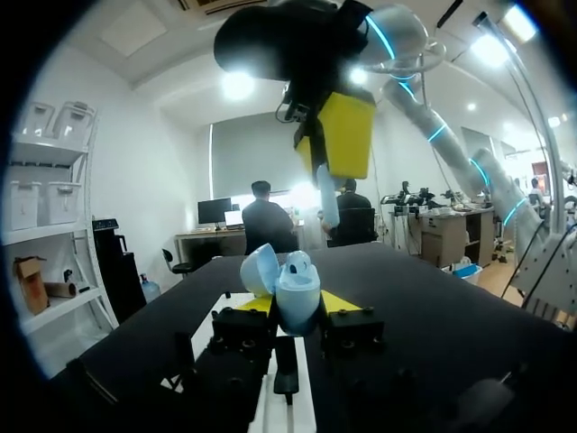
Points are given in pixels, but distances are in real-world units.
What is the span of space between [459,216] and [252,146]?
2.82m

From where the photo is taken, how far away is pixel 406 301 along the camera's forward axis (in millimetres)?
258

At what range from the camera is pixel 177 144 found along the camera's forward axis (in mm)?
2204

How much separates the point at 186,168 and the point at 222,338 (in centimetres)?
302.9

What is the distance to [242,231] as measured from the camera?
2.11 metres

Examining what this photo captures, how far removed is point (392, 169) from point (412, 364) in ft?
10.04

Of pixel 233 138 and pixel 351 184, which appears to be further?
pixel 233 138

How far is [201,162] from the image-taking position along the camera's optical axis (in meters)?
2.76

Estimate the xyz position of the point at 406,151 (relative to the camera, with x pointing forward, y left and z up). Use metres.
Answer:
(2.606, -1.797, 1.148)

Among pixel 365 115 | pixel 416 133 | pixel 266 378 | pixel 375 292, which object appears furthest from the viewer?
pixel 416 133

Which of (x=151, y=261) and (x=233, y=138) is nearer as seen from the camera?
(x=151, y=261)

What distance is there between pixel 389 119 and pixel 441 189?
1.51 m

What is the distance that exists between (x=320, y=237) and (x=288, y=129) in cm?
172.2

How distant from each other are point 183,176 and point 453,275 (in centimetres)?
301.0

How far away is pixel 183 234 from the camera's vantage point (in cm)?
215.7

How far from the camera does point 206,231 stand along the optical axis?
218.7cm

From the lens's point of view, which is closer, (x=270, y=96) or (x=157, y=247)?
(x=157, y=247)

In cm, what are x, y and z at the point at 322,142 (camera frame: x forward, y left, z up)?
(10.2, -1.4, 4.5)

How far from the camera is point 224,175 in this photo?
2.76 m

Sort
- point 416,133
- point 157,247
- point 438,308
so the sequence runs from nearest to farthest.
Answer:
point 438,308 < point 157,247 < point 416,133

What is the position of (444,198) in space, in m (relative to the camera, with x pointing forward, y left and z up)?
(2.287, -2.281, 0.340)

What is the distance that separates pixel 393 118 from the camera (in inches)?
101.63

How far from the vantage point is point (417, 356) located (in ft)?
0.44
